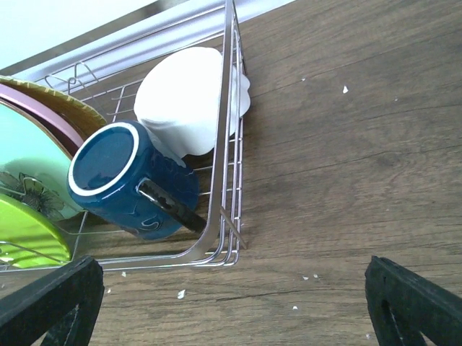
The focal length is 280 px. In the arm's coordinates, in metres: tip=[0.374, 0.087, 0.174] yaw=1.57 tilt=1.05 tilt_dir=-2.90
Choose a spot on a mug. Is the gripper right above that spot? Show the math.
Mug: pixel (125, 176)
Where the gripper would land: (310, 317)
Error right in the image ≈ -0.105 m
Error up in the image ≈ 0.087 m
Image right, in the arm's axes = (cos(yaw), sin(yaw)) = (cos(1.57), sin(1.57)) = (0.001, 1.000)
Image up, in the arm's axes = (-sin(yaw), cos(yaw)) = (-1.000, 0.001)
Move = error right × image right + error up × image up = -0.105 × (0.001, 1.000) + 0.087 × (-1.000, 0.001) = (-0.087, -0.105) m
Goal = tip + move = (0.374, 0.087) + (-0.087, -0.105) = (0.287, -0.018) m
Distance to move = √((-0.087)² + (-0.105)²) = 0.136 m
Lined up (within 0.02 m)? 0.136 ≥ 0.02, so no
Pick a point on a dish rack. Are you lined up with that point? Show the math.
Dish rack: pixel (225, 161)
Where the gripper would land: (310, 317)
Error right in the image ≈ -0.031 m
Error up in the image ≈ 0.093 m
Image right, in the arm's axes = (cos(yaw), sin(yaw)) = (cos(1.57), sin(1.57)) = (0.001, 1.000)
Image up, in the arm's axes = (-sin(yaw), cos(yaw)) = (-1.000, 0.001)
Move = error right × image right + error up × image up = -0.031 × (0.001, 1.000) + 0.093 × (-1.000, 0.001) = (-0.093, -0.031) m
Goal = tip + move = (0.374, 0.087) + (-0.093, -0.031) = (0.281, 0.056) m
Distance to move = √((-0.093)² + (-0.031)²) = 0.098 m
Lined up (within 0.02 m)? 0.098 ≥ 0.02, so no
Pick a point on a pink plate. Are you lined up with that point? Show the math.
Pink plate: pixel (56, 125)
Where the gripper would land: (310, 317)
Error right in the image ≈ -0.196 m
Error up in the image ≈ 0.158 m
Image right, in the arm's axes = (cos(yaw), sin(yaw)) = (cos(1.57), sin(1.57)) = (0.001, 1.000)
Image up, in the arm's axes = (-sin(yaw), cos(yaw)) = (-1.000, 0.001)
Move = error right × image right + error up × image up = -0.196 × (0.001, 1.000) + 0.158 × (-1.000, 0.001) = (-0.158, -0.196) m
Goal = tip + move = (0.374, 0.087) + (-0.158, -0.196) = (0.216, -0.109) m
Distance to move = √((-0.158)² + (-0.196)²) = 0.252 m
Lined up (within 0.02 m)? 0.252 ≥ 0.02, so no
